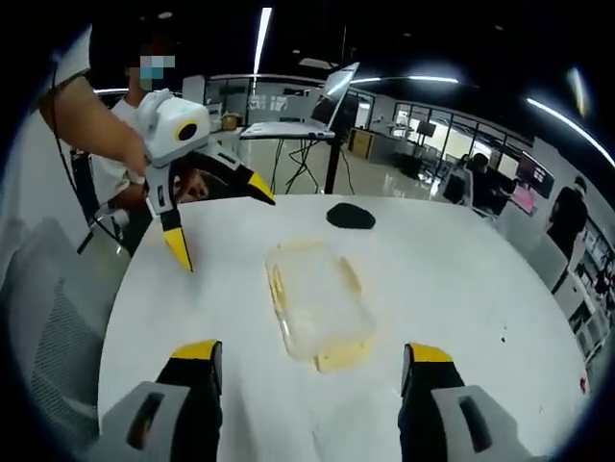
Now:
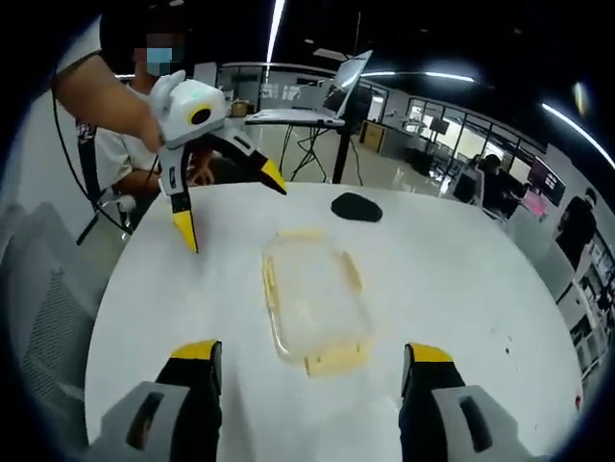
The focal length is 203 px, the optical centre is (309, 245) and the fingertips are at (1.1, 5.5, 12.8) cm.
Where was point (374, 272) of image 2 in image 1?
[371, 276]
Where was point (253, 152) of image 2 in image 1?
[238, 167]
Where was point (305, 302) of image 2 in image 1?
[309, 306]
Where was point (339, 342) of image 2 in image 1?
[343, 340]
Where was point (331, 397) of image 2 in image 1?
[339, 390]
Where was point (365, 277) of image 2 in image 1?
[364, 281]
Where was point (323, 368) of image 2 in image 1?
[330, 364]
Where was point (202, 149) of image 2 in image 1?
[187, 168]
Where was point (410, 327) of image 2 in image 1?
[409, 325]
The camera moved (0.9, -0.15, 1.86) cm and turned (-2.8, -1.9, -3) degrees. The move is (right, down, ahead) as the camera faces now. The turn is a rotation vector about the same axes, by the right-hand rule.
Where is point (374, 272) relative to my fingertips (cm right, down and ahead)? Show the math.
In image 1: (371, 276)
Lens distortion: small
With the camera's turn undone = (371, 276) rotated by (2.8, 1.9, 3) degrees = (377, 270)
Parallax in x = 377 - 374 = 3 px, too small to triangulate
Estimated depth ≈ 27.7 cm
Right of the camera ≈ 9.3 cm
Down from the camera ≈ 3.9 cm
From the fingertips = (right, down, depth) - fingertips = (9.3, 3.9, 27.7) - (1.1, 5.5, 12.8) = (8.2, -1.6, 14.9) cm
Is that point where the fingertips would close? no
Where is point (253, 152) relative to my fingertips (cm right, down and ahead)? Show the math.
In image 1: (238, 167)
Lens distortion: small
With the camera's turn undone = (238, 167) rotated by (2.8, 1.9, 3) degrees = (249, 153)
Parallax in x = 249 - 253 = -4 px, too small to triangulate
Estimated depth ≈ 22.6 cm
Right of the camera ≈ -6.9 cm
Down from the camera ≈ -11.6 cm
From the fingertips = (right, down, depth) - fingertips = (-6.9, -11.6, 22.6) - (1.1, 5.5, 12.8) = (-8.0, -17.1, 9.8) cm
Is that point where the fingertips would close? no
